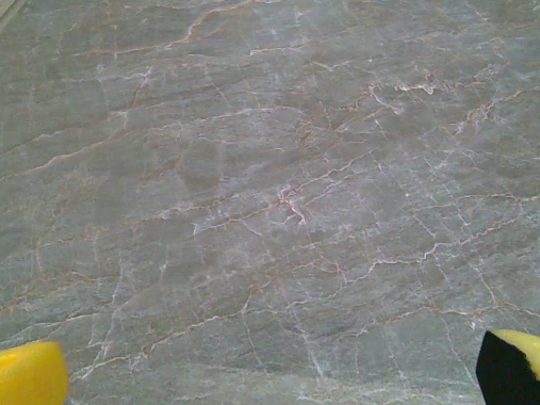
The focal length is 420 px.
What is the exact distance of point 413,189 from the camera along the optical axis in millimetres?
195

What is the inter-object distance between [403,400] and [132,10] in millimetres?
309

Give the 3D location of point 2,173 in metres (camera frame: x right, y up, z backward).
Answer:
(-0.143, 0.016, -0.221)

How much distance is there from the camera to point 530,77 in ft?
0.77

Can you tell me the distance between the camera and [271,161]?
0.693 feet

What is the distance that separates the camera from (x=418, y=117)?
22.2cm

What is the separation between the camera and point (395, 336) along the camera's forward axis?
156 mm

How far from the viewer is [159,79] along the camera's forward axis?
0.26m

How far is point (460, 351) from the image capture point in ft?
0.50

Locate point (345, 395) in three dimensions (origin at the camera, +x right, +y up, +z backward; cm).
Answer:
(2.6, -6.7, -14.5)

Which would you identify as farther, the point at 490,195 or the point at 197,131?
the point at 197,131

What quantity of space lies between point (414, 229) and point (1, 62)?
0.951 ft

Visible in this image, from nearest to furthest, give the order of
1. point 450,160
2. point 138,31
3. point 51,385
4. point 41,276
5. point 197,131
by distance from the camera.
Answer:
point 51,385 < point 41,276 < point 450,160 < point 197,131 < point 138,31

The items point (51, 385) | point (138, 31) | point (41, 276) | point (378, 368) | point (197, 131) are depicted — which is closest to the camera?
point (51, 385)

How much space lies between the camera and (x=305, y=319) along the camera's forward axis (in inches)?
6.39

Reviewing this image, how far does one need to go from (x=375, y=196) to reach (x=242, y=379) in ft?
0.32

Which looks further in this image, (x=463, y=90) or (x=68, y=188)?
(x=463, y=90)

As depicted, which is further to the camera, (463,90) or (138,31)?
(138,31)

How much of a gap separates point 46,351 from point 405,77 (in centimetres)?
22.4

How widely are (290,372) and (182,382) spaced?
0.129ft

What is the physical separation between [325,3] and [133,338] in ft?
0.83

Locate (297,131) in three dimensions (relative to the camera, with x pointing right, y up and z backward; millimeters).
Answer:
(15, 38, -222)

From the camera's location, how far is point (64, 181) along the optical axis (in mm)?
214
